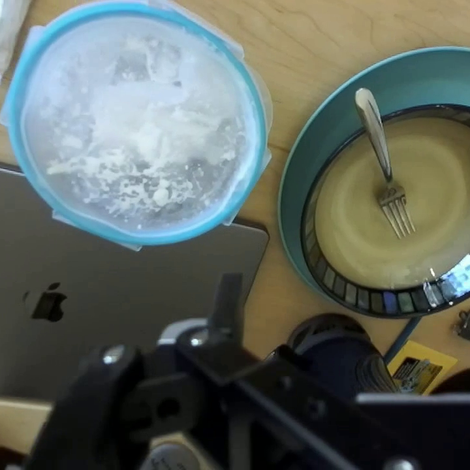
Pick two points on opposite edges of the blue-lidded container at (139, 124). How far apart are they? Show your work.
Physical span ≈ 15.9 cm
Edges: (20, 166), (252, 76)
Apparent span = √((252 - 20)² + (166 - 76)²) = 249 px
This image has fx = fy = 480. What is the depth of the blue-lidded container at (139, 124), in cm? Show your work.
Distance = focal length · physical span / apparent span = 480 · 15.9 / 249 = 30.7 cm
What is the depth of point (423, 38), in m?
0.390
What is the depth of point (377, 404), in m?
0.095
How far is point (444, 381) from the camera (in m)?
0.582
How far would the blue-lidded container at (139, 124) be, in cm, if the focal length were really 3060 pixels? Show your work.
Distance = focal length · physical span / apparent span = 3060 · 15.9 / 249 = 195.4 cm
